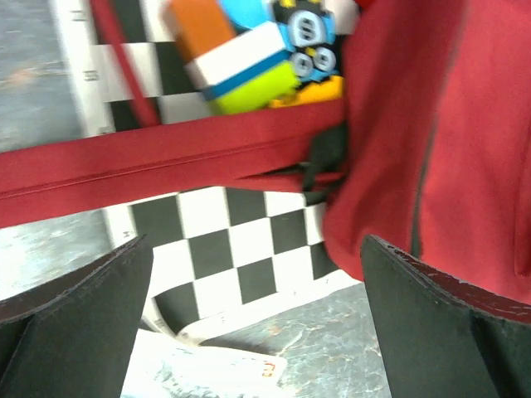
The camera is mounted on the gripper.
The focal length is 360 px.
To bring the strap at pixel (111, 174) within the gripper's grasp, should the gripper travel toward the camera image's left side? yes
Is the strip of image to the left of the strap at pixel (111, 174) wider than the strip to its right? no
